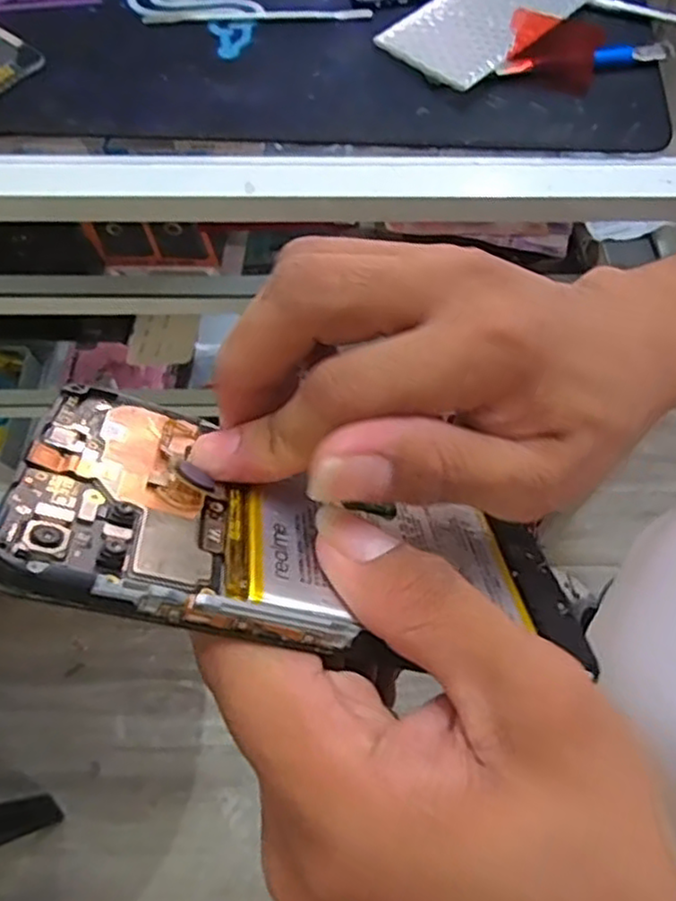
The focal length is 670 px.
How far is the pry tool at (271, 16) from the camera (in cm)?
49.7
